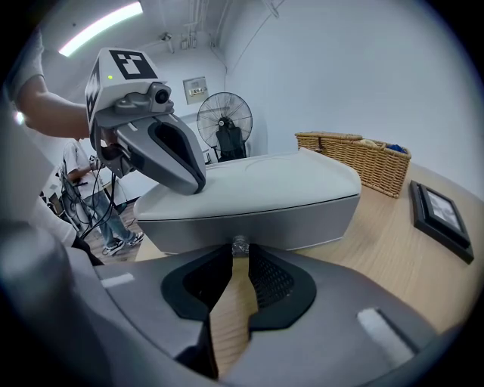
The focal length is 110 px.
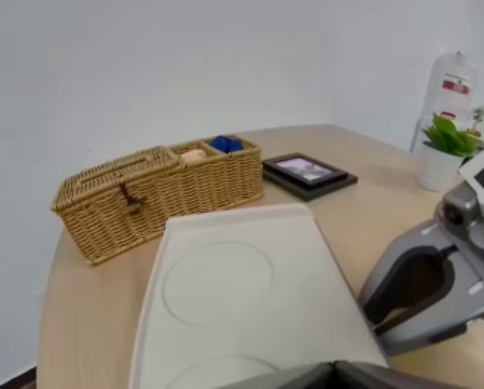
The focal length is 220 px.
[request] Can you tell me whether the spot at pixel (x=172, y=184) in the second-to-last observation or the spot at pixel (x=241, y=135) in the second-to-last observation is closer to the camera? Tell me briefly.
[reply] The spot at pixel (x=172, y=184) in the second-to-last observation is nearer.
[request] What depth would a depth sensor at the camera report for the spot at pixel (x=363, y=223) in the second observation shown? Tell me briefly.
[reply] Maybe 31.0 cm.
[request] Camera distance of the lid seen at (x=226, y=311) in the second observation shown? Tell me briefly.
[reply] Estimated at 13.3 cm.
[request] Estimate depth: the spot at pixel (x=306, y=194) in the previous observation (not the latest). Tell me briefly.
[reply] Looks like 9.0 cm.
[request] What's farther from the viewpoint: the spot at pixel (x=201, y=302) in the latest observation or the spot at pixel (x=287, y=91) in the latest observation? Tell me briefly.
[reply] The spot at pixel (x=287, y=91) in the latest observation, by depth.
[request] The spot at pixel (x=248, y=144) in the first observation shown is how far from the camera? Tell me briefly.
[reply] The depth is 203.5 cm.
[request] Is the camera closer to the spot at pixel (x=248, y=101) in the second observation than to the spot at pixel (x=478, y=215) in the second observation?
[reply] No
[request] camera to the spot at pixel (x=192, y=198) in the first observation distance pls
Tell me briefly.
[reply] It's 11.4 cm away.
